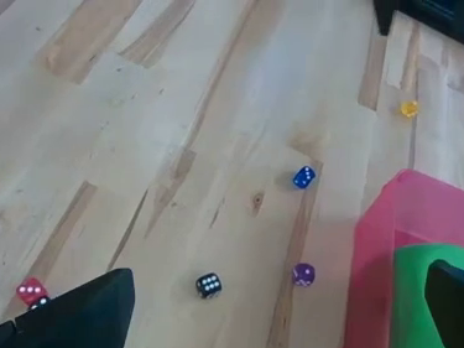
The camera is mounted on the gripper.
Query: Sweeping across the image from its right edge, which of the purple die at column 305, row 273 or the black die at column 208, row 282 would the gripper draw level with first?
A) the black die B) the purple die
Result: B)
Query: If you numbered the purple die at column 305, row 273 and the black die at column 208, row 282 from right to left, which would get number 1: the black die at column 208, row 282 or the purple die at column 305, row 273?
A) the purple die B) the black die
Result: A)
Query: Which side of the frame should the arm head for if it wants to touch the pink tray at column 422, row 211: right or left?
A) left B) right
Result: B)
